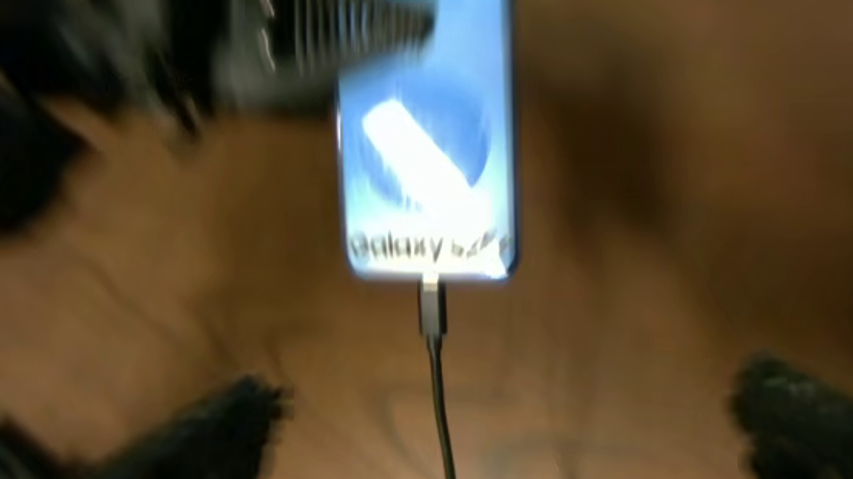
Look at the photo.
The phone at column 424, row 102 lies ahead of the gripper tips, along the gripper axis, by 4.9 in.
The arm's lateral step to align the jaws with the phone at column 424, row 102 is 1.0 in to the left.
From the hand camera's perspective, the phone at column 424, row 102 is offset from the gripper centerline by 1.4 in up.
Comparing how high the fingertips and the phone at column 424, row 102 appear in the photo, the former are lower.
